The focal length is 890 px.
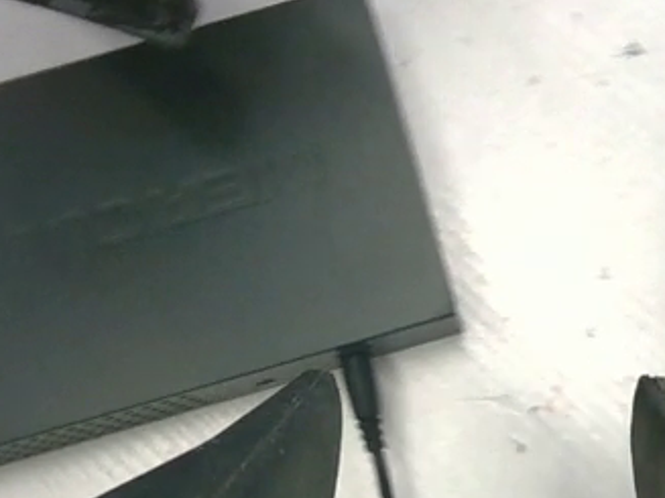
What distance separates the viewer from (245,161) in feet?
0.801

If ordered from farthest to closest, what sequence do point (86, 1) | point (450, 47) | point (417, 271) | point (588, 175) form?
point (450, 47)
point (588, 175)
point (417, 271)
point (86, 1)

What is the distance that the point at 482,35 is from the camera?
266 mm

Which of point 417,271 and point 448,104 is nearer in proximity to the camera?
point 417,271

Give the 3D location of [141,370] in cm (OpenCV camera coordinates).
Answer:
(-4.7, 3.1, 23.4)

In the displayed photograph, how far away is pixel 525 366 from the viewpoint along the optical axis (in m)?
0.237

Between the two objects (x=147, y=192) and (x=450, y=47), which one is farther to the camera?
(x=450, y=47)

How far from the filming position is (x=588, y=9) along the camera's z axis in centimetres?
26.1

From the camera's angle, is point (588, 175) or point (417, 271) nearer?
point (417, 271)

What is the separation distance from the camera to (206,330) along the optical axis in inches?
9.20

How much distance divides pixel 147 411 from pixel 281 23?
111 mm

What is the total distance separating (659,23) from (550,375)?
112mm

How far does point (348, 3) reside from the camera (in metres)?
0.251

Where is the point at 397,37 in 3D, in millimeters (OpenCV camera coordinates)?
(21, -64, 272)

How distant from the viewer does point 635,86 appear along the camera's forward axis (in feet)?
0.825

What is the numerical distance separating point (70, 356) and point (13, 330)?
17 millimetres

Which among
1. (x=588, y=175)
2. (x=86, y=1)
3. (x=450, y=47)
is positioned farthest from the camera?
(x=450, y=47)

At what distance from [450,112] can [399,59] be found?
0.024 m

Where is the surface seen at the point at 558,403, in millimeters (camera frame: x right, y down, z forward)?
(61, 42, 232)

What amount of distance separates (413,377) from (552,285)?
0.151ft

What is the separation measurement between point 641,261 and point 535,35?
0.077 meters

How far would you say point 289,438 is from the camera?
0.375ft

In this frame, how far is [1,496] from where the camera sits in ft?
0.853
